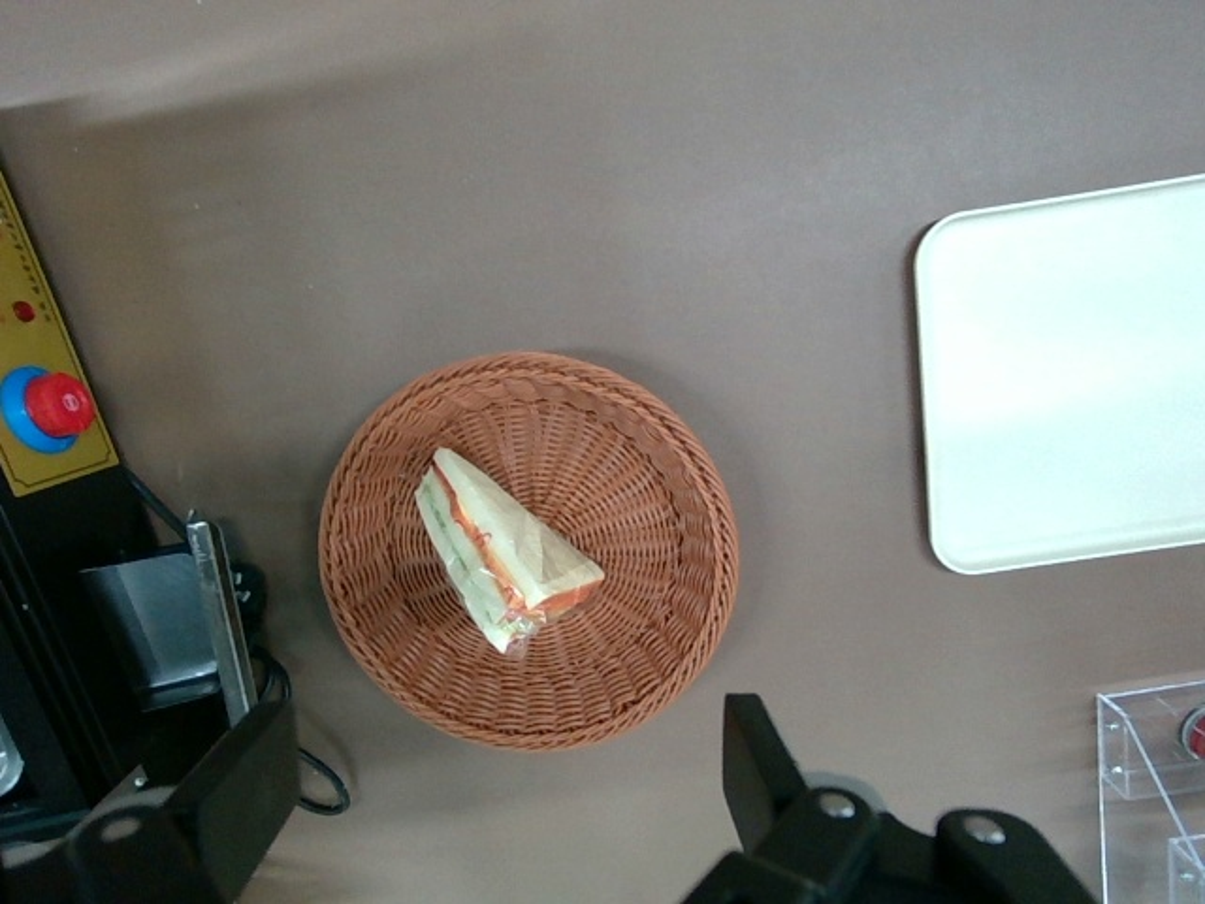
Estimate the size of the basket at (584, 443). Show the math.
Actual span ≈ 29.3 cm
Opposite edges: (321, 550), (737, 550)
Span in the image = 737 − 321 = 416 px
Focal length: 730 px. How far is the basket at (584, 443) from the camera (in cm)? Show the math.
Depth = focal length × actual span / span in the image = 730 × 29.3 / 416 = 51.4 cm
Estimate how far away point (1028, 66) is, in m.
0.482
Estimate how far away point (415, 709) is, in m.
0.538
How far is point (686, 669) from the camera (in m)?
0.525
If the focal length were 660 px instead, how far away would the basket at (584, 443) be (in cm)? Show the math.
Depth = focal length × actual span / span in the image = 660 × 29.3 / 416 = 46.5 cm
